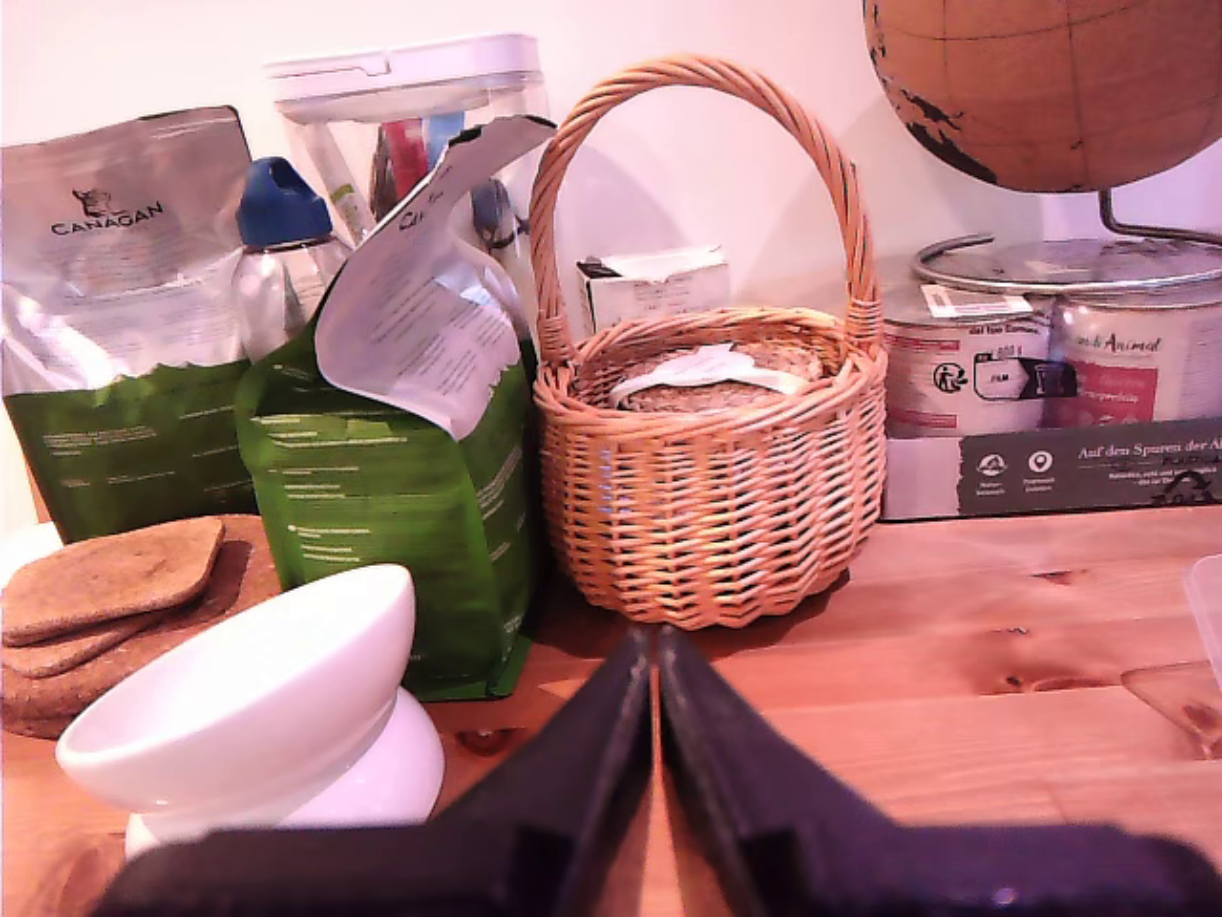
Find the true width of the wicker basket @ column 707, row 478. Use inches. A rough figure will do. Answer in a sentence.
The width of the wicker basket @ column 707, row 478 is 7 inches.
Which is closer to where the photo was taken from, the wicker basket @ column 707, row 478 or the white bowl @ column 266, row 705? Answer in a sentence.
Between the white bowl @ column 266, row 705 and the wicker basket @ column 707, row 478, the nearer to the camera turns out to be the white bowl.
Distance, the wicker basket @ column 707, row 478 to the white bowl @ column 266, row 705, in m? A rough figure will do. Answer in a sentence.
In the real scene, the wicker basket @ column 707, row 478 and the white bowl @ column 266, row 705 are separated by 0.20 meters, point to point.
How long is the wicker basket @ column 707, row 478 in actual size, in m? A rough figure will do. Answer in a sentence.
The estimate for the length of the wicker basket @ column 707, row 478 is 0.26 meters.
